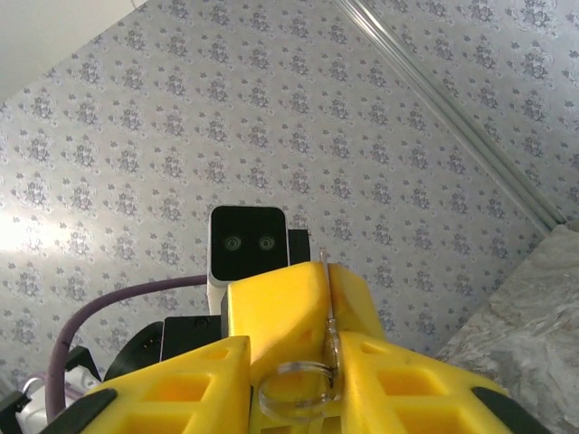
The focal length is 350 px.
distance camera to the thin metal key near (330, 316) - 9.4 centimetres
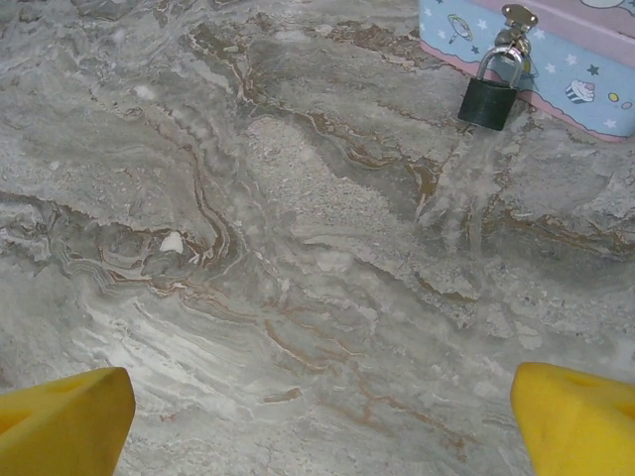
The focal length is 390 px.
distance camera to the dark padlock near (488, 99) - 25.6 centimetres
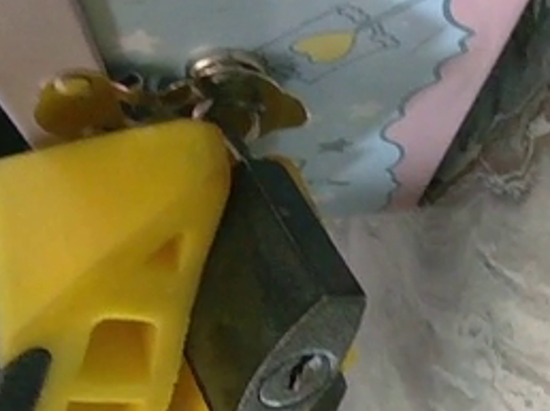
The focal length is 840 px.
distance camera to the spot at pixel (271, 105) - 13.0 centimetres
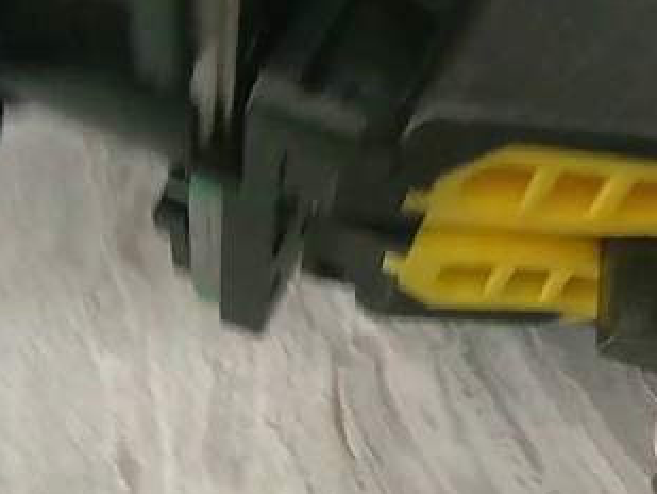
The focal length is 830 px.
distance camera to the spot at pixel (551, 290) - 13.8 centimetres
